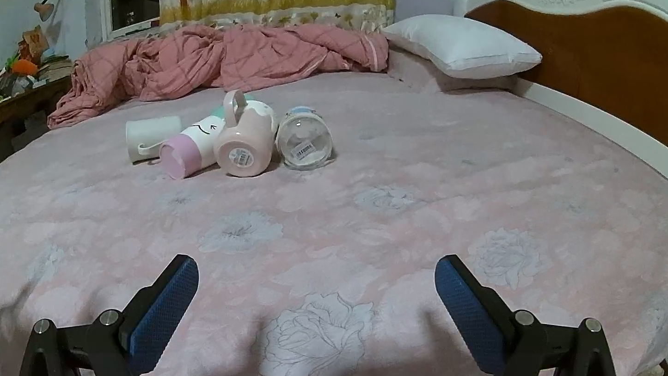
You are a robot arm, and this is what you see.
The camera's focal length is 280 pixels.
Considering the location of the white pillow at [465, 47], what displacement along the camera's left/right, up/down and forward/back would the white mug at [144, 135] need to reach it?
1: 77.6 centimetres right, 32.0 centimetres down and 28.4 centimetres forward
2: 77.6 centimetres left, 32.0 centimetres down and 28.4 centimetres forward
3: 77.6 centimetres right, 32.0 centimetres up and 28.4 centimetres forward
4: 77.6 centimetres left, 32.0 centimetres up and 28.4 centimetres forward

3

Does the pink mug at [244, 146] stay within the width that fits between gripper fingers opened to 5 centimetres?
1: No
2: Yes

1

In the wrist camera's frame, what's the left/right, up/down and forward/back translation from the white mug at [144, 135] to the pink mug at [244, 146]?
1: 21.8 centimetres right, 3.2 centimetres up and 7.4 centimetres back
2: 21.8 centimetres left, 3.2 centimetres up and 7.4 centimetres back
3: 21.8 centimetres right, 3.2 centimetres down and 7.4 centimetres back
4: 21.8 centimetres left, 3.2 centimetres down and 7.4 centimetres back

3

